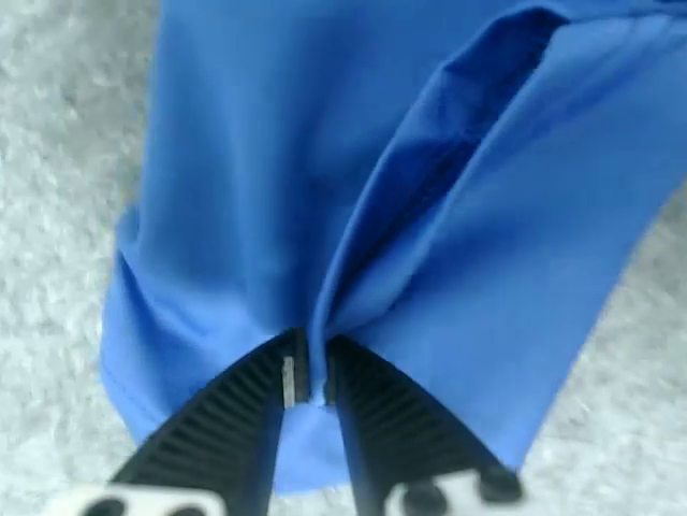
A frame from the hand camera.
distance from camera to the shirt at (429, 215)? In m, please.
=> 0.125
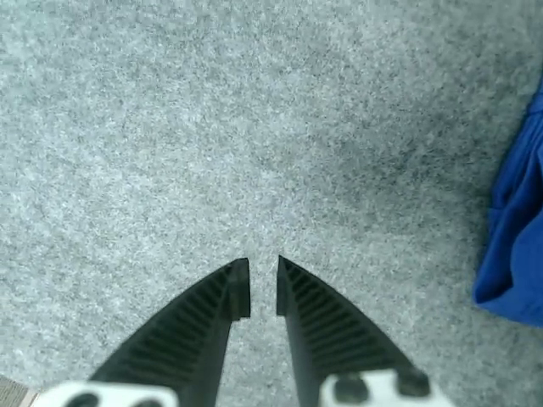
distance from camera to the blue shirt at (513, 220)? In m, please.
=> 0.180
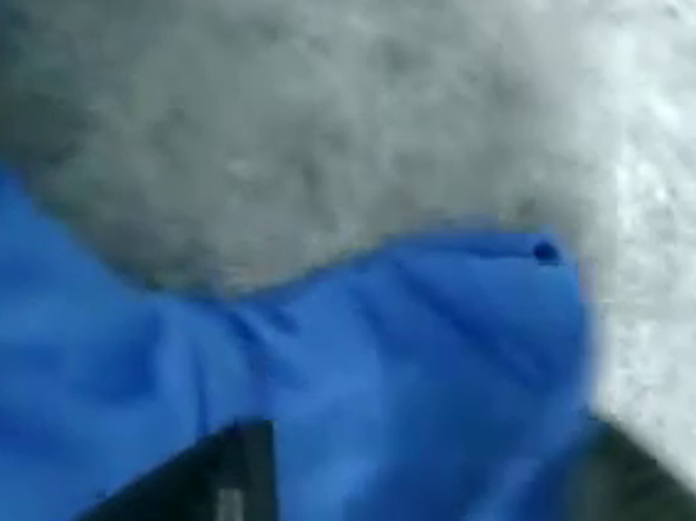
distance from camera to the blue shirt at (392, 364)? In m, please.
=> 0.126
